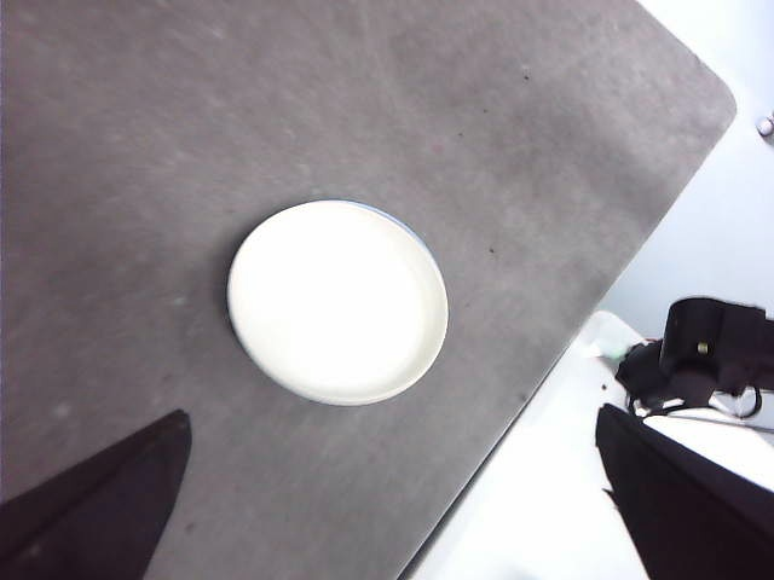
distance left right from fingers to the white plate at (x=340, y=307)? Answer: left 2.1 inches
Say the depth of the white plate. Answer: ~20.4 inches
